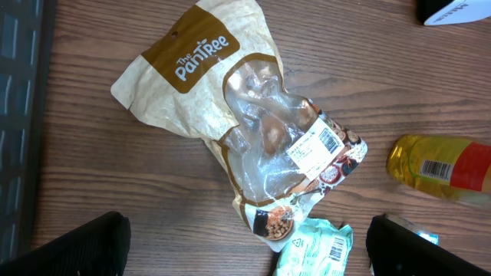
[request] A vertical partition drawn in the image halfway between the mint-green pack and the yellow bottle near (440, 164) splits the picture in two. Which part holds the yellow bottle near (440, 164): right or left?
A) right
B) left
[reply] A
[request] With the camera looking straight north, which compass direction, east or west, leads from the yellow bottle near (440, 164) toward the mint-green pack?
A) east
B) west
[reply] B
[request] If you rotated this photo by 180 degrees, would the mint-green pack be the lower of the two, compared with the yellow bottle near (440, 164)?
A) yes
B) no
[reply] B
